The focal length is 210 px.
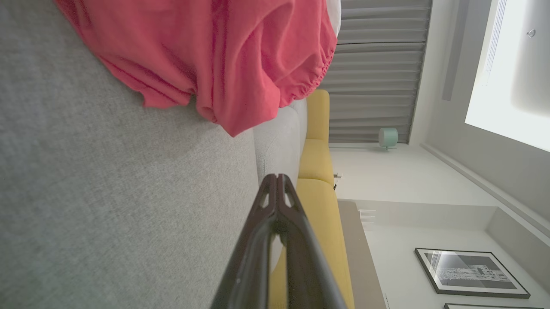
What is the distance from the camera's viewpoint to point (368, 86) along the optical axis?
3.34 meters

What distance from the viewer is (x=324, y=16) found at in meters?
0.15

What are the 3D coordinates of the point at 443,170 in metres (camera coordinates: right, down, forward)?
(2.075, 0.081, 2.531)

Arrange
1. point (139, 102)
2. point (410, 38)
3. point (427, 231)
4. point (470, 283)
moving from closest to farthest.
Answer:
point (139, 102) → point (470, 283) → point (427, 231) → point (410, 38)

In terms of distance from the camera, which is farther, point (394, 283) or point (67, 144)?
point (394, 283)

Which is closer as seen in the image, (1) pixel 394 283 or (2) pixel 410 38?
(1) pixel 394 283

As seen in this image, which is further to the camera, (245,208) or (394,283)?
(394,283)

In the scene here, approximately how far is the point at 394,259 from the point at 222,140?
6.266 feet

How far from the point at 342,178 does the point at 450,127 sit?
6.043 ft

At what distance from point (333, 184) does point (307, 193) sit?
1.346ft

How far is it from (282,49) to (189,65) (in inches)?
2.39

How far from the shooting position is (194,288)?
18.7 cm

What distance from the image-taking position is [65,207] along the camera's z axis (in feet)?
0.30

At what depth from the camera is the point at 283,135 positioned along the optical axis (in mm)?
931

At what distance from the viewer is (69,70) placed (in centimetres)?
9.0

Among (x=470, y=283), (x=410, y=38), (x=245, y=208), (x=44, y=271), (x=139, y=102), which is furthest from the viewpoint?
(x=410, y=38)

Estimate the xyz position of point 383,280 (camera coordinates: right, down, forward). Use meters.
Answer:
(0.783, 0.839, 1.485)

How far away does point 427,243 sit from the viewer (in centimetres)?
178.4

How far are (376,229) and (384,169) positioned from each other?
93.1 cm

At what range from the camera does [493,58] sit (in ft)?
6.98

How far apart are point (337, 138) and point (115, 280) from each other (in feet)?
12.63

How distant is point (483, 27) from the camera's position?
228.1 centimetres

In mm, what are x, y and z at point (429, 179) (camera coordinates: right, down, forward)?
(1747, 176, 2330)
